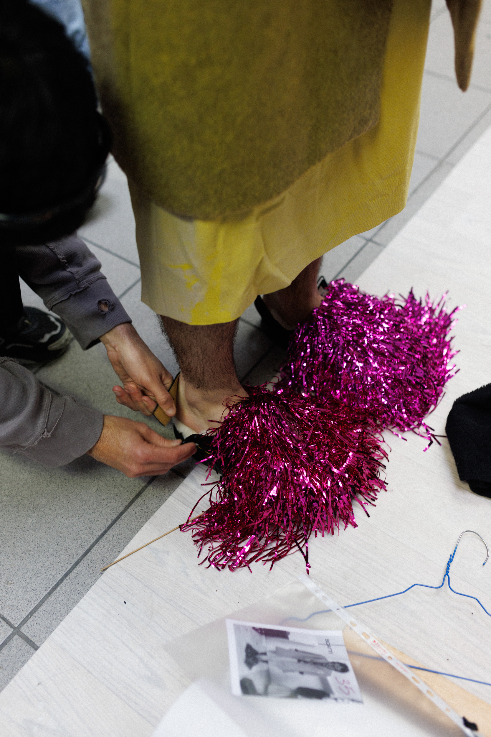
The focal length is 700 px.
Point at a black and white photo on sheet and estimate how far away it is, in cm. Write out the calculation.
Location: (290, 662)
Edge pixels: (230, 649), (355, 677)
Apparent size = sqrt((355 - 230)^2 + (677 - 649)^2) = 128 px
Real size: about 15.5 cm
Distance from the camera = focal length * real size / apparent size = 700 * 15.5 / 128 = 84.8 cm
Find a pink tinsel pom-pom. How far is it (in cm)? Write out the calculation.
Location: (285, 477)
Edge pixels: (199, 547), (360, 413)
Apparent size = sqrt((360 - 199)^2 + (547 - 413)^2) = 209 px
Real size: about 29.5 cm
Distance from the camera = focal length * real size / apparent size = 700 * 29.5 / 209 = 98.8 cm
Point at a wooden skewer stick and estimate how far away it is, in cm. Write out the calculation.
Location: (148, 544)
Edge pixels: (101, 569), (202, 513)
Apparent size = sqrt((202 - 101)^2 + (569 - 513)^2) = 115 px
Real size: about 16.7 cm
Distance from the camera = focal length * real size / apparent size = 700 * 16.7 / 115 = 101.7 cm
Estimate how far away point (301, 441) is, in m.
1.002
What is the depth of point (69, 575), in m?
0.996
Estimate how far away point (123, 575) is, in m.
0.965
